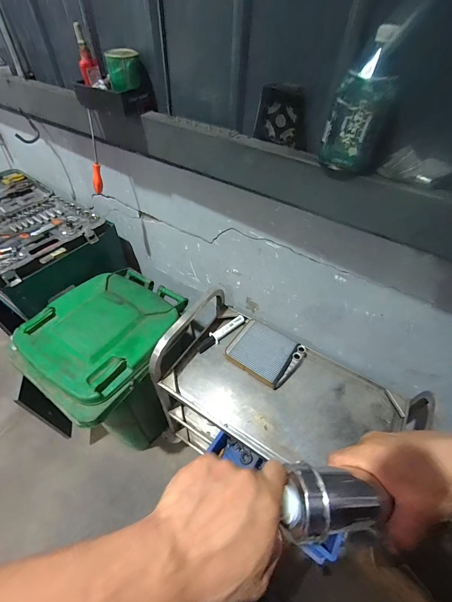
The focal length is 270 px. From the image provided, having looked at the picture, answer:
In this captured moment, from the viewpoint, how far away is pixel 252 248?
89.6cm

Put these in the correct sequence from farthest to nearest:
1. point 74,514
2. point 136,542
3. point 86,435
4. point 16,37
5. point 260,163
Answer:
point 86,435 > point 74,514 > point 16,37 > point 260,163 > point 136,542

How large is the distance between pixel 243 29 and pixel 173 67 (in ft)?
0.667

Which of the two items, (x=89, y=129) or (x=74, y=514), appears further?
(x=74, y=514)

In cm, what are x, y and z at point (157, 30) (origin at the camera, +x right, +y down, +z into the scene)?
(-15.6, -62.0, 62.9)

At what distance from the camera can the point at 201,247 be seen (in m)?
1.035

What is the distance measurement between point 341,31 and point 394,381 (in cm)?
95.4

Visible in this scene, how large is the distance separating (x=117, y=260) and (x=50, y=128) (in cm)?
55.8

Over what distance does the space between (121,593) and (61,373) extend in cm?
81.9

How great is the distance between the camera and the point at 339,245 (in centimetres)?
71.0

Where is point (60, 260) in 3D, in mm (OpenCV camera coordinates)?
(-633, -154, 1049)

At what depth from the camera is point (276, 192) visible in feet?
2.315

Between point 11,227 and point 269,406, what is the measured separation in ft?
3.882

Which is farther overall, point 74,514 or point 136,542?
point 74,514

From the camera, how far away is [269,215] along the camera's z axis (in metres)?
0.776

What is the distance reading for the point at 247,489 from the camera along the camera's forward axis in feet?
0.699

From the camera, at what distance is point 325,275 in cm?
81.6

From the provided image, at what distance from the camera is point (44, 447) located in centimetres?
136.3

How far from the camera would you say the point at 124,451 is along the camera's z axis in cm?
142.8

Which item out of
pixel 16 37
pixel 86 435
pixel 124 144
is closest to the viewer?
pixel 124 144

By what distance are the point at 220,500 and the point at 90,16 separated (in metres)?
1.075

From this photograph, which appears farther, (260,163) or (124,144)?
(124,144)

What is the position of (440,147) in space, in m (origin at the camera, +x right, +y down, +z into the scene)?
(0.424, -0.304, 0.543)
